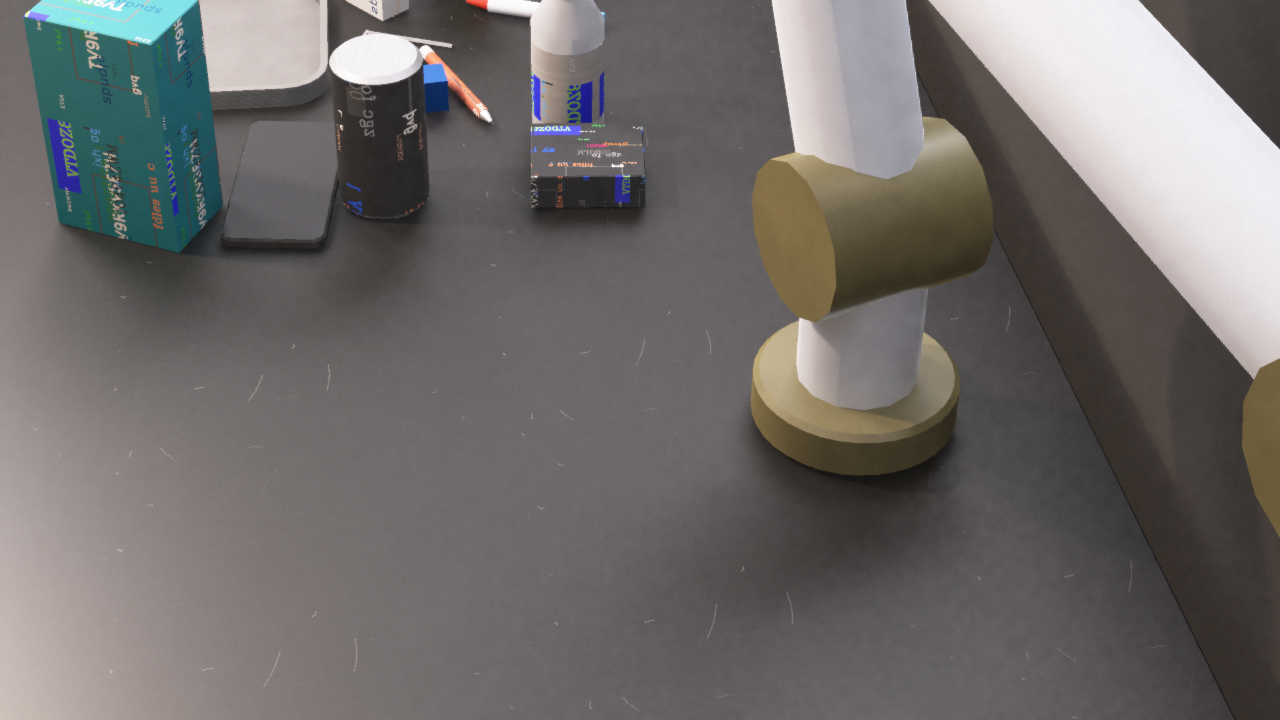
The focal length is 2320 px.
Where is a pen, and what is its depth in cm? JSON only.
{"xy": [458, 86], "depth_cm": 182.2}
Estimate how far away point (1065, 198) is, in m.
1.734
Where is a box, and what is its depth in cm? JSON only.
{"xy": [127, 116], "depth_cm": 159.7}
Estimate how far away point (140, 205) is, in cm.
164.4
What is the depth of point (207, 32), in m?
1.892
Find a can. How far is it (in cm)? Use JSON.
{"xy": [380, 126], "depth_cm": 164.0}
